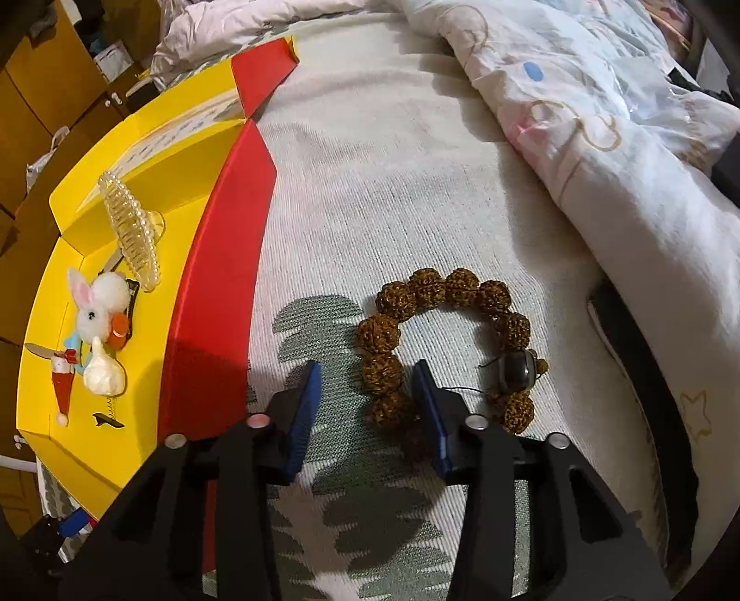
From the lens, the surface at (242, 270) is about 144 millimeters away.
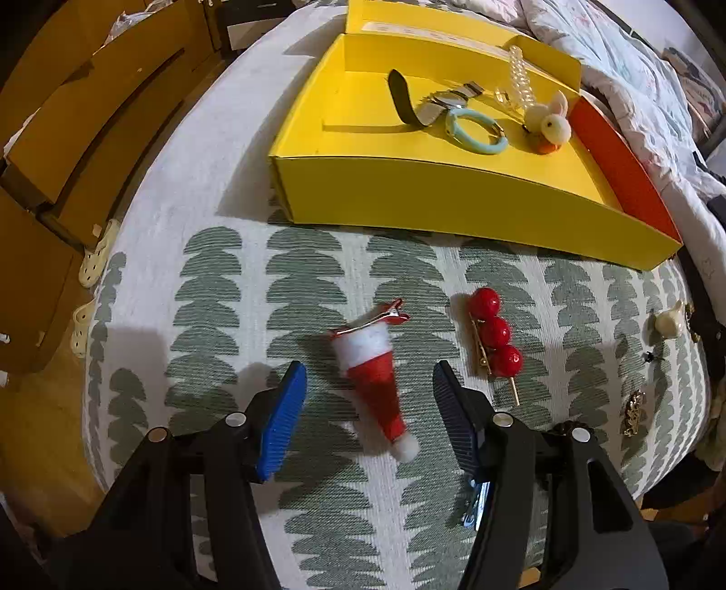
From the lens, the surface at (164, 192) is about 187 millimeters away.
